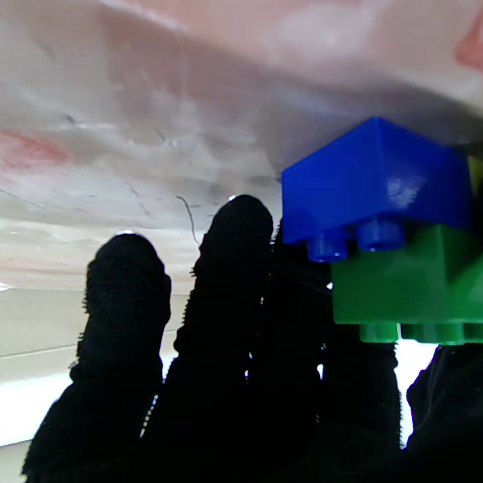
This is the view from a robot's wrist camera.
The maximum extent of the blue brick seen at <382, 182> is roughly 1.6 inches.
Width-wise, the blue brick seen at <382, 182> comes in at 0.9 inches.
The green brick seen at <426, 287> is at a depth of 2.8 inches.
